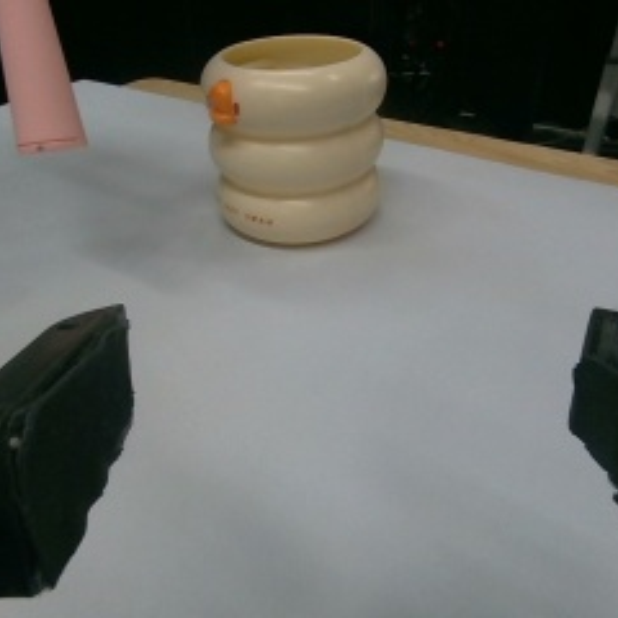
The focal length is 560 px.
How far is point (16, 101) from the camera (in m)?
0.254
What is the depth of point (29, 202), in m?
0.399
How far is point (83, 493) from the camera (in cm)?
7.5
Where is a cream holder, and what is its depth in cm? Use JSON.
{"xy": [294, 86], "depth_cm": 27.2}
